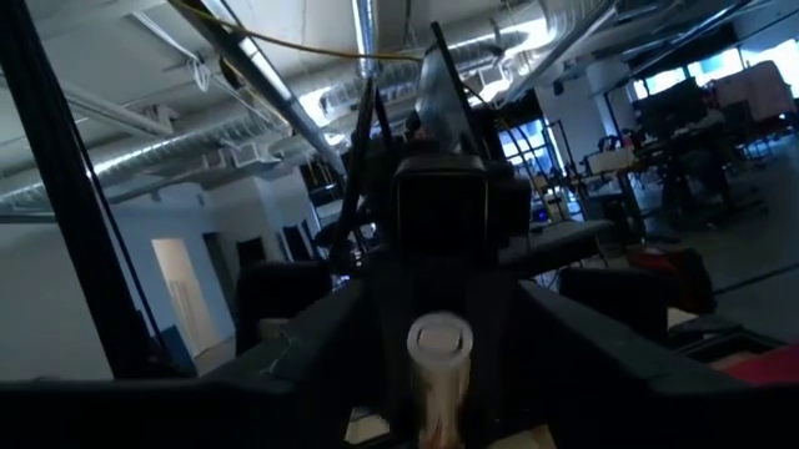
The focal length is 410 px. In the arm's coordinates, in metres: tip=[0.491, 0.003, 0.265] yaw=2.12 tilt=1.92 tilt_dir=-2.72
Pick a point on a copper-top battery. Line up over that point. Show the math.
Copper-top battery: at (440, 336)
Where the gripper would land: (454, 327)
Error right in the picture ~ -0.005 m
Error up in the picture ~ -0.002 m
Picture right, in the arm's axes = (cos(yaw), sin(yaw)) = (cos(2.12), sin(2.12)) = (-0.522, 0.853)
Picture up, in the arm's axes = (-sin(yaw), cos(yaw)) = (-0.853, -0.522)
Move = error right * picture right + error up * picture up = -0.005 * (-0.522, 0.853) + (-0.002) * (-0.853, -0.522) = (0.004, -0.003) m
Target = tip + move = (0.491, 0.003) + (0.004, -0.003) = (0.495, 0.000) m
Length of the move = sqrt(0.004**2 + (-0.003)**2) = 0.005 m
Lined up before moving (within 0.02 m)? 0.005 < 0.02, so yes
